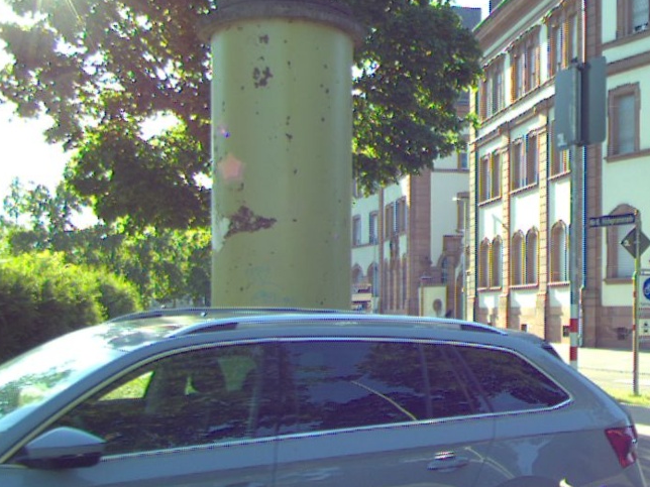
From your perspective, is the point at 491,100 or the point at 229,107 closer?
the point at 229,107

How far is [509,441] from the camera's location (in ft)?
14.7

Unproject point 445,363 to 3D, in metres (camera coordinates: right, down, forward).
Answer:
(0.57, 0.55, 4.63)

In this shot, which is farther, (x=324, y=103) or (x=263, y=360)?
(x=324, y=103)

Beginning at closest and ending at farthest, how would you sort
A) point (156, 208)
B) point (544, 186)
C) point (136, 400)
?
point (136, 400), point (156, 208), point (544, 186)

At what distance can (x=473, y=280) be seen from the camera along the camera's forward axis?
52091 mm

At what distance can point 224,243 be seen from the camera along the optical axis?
9413 mm

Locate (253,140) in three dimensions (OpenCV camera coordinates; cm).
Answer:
(-65, -91, 934)

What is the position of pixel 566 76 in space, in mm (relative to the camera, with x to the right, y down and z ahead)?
(1794, -1187, 7300)

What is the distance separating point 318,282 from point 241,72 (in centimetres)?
201

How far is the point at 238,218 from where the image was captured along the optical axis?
9.34 m

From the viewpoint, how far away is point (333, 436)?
4.14 metres

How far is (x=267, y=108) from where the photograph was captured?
30.5 ft

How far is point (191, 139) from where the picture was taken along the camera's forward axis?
18.8 metres

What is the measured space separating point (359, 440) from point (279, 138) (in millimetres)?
5476

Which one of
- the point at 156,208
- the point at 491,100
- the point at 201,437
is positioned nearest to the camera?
the point at 201,437

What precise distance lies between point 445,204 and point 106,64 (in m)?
51.5

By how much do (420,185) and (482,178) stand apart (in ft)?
54.4

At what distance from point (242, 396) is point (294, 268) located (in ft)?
17.2

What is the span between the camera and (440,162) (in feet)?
227

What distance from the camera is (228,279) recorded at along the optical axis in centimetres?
930

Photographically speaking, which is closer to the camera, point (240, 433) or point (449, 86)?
point (240, 433)

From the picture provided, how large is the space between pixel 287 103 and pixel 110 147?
23.8ft
